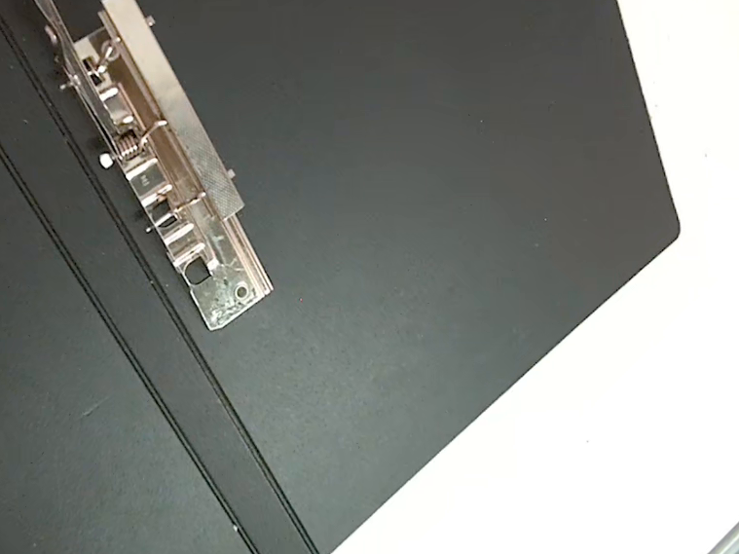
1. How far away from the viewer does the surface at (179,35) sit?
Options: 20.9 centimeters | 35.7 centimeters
20.9 centimeters
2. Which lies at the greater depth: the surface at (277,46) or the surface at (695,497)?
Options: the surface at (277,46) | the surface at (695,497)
the surface at (695,497)
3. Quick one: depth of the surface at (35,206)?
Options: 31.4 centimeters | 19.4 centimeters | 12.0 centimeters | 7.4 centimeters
19.4 centimeters
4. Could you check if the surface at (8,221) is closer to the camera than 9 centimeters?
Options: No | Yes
No
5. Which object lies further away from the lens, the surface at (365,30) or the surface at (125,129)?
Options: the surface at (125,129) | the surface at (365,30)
the surface at (365,30)
